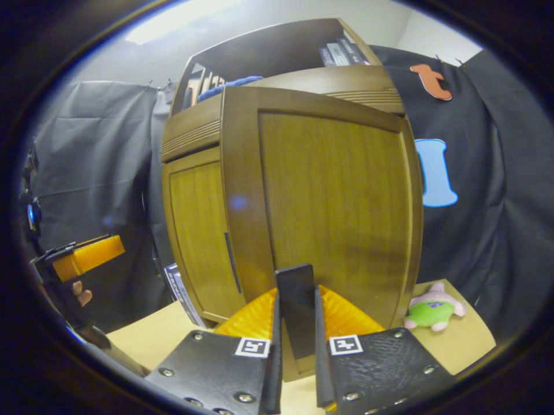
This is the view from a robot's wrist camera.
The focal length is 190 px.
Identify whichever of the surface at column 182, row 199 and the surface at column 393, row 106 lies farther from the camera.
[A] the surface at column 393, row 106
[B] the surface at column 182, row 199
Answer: [B]
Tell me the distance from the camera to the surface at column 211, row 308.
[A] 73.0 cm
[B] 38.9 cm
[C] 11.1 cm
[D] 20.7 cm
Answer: [B]
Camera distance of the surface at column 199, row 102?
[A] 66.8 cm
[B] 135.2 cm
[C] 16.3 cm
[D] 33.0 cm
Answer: [D]
